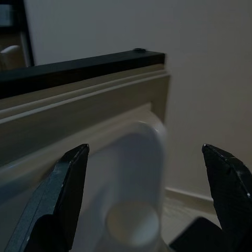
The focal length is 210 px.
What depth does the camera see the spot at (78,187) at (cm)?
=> 8.7
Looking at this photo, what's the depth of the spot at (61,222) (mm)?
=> 69
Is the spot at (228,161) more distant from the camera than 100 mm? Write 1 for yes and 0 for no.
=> 0
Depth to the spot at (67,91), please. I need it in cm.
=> 14.6
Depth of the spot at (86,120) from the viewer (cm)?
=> 15.0
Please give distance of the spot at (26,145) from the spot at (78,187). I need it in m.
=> 0.050
